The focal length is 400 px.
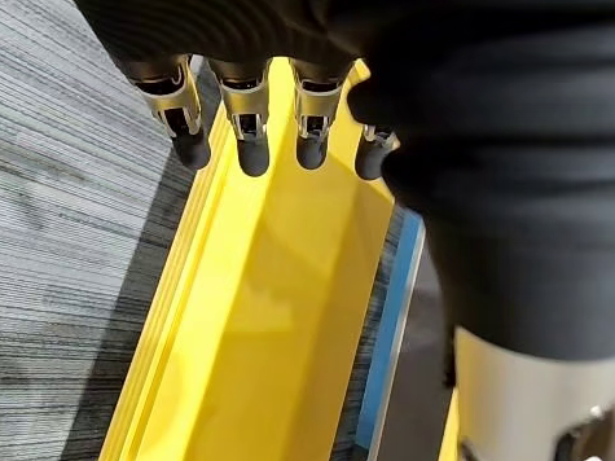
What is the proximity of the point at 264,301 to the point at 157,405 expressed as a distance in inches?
7.62

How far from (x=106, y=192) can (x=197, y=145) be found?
441 mm

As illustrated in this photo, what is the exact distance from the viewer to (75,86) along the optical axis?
503 millimetres

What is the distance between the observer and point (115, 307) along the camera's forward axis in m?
0.54

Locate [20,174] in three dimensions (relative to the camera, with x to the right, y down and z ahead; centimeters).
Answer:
(-33.6, -6.6, 45.3)

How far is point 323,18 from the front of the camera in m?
0.06

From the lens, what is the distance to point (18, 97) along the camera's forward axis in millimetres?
453

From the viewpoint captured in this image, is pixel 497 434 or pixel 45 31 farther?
pixel 45 31

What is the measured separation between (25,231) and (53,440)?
26.8 cm

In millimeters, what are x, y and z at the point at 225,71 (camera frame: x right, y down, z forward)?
(-24, -47, 121)

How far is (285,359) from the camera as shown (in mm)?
600

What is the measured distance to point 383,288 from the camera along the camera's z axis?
40.55 inches

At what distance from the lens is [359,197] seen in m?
0.76

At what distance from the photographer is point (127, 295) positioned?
55.9 centimetres

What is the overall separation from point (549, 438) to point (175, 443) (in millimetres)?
457

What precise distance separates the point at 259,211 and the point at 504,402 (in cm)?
47.3

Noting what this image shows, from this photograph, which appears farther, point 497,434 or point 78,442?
point 78,442

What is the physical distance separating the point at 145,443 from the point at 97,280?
0.760ft

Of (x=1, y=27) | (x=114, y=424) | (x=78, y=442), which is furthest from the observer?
(x=78, y=442)

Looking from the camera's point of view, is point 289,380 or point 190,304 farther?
point 289,380

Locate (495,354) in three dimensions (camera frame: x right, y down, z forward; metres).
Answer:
(0.028, 0.019, 0.064)

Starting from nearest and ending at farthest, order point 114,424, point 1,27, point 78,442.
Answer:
point 114,424 < point 1,27 < point 78,442

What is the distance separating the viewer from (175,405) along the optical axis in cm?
42.4
